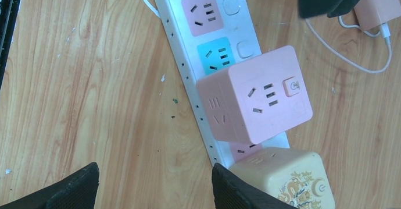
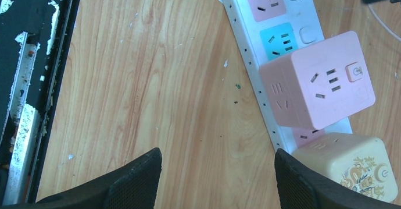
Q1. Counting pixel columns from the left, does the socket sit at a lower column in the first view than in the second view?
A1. yes

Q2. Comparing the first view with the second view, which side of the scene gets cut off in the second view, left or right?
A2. right

